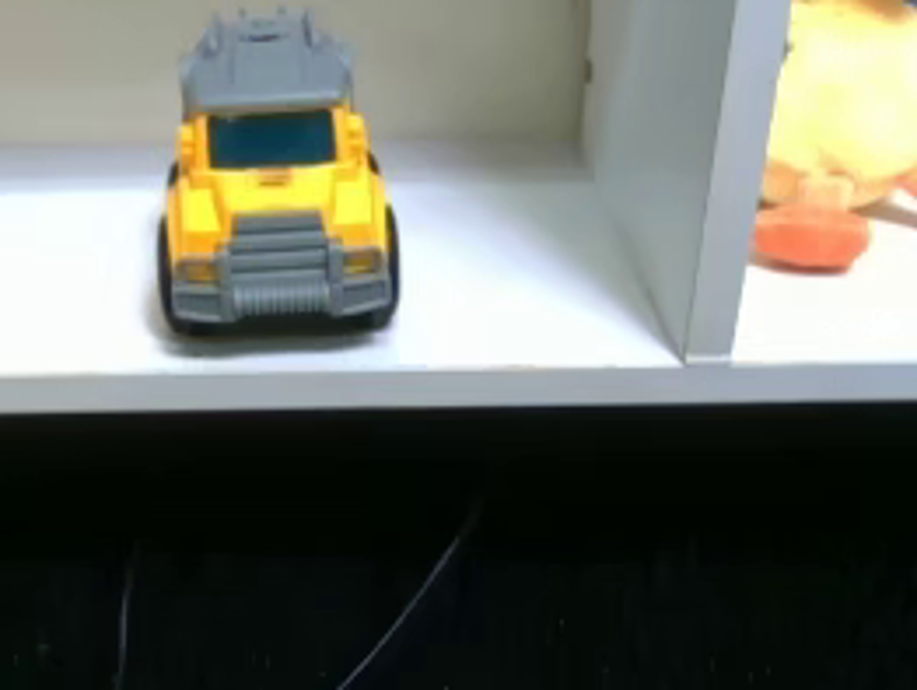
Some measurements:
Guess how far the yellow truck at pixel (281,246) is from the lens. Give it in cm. around 28.2 centimeters
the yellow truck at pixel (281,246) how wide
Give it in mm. around 51 millimeters
